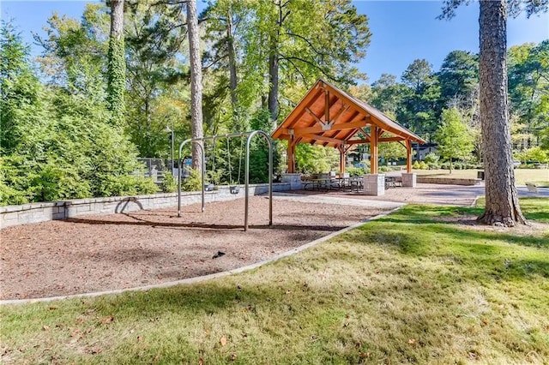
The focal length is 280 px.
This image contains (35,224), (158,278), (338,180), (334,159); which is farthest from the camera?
(334,159)

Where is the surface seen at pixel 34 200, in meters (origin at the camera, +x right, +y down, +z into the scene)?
(-5.92, 0.43, 6.94)

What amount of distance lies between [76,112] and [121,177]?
2.49 m

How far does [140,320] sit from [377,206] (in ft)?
26.8

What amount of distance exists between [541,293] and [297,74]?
62.9 ft

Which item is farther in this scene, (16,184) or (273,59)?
(273,59)

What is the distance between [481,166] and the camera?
104 ft

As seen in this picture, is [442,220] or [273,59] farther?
[273,59]

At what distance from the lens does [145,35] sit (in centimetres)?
1850

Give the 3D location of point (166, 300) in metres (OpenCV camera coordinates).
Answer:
(-1.10, 1.21, 2.87)

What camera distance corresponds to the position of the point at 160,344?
2.20 meters

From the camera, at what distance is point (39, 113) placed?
23.3 feet

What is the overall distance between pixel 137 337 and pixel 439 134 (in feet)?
96.8

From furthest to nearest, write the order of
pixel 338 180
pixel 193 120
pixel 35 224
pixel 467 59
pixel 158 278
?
pixel 467 59
pixel 338 180
pixel 193 120
pixel 35 224
pixel 158 278

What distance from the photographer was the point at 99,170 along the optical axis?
826cm

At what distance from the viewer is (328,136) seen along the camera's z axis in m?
17.2

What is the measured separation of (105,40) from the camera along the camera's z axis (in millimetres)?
21078

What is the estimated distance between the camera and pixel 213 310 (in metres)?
2.69

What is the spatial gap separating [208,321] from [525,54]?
34.0m

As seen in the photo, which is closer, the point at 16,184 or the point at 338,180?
the point at 16,184

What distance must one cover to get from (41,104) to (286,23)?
48.2 feet

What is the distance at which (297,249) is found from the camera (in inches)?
180

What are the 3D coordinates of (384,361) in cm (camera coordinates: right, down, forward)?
(81, 131, 206)
